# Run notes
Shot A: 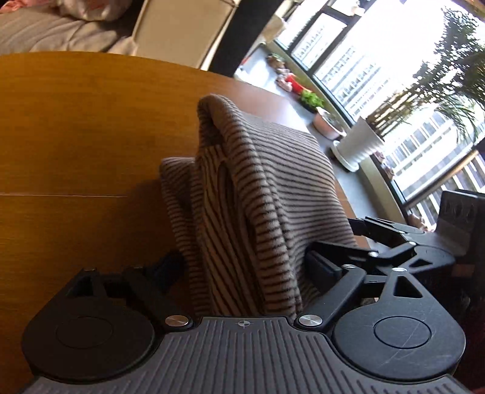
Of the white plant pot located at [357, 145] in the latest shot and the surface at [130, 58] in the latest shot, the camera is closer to the surface at [130, 58] in the latest shot.
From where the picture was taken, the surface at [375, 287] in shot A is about 83 millimeters away.
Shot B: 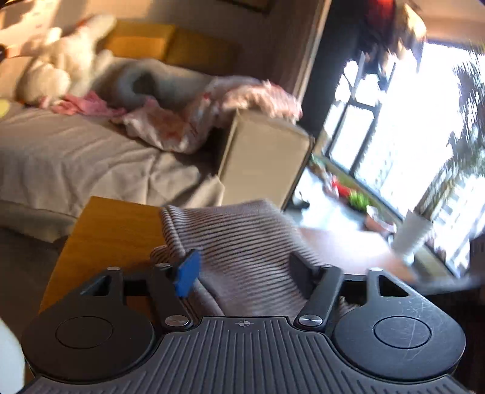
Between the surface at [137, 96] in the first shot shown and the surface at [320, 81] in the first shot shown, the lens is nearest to the surface at [137, 96] in the first shot shown.
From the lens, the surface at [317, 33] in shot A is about 2390 millimeters away.
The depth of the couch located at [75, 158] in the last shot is 509 millimeters.
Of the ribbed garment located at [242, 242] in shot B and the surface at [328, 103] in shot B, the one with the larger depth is the surface at [328, 103] in shot B.
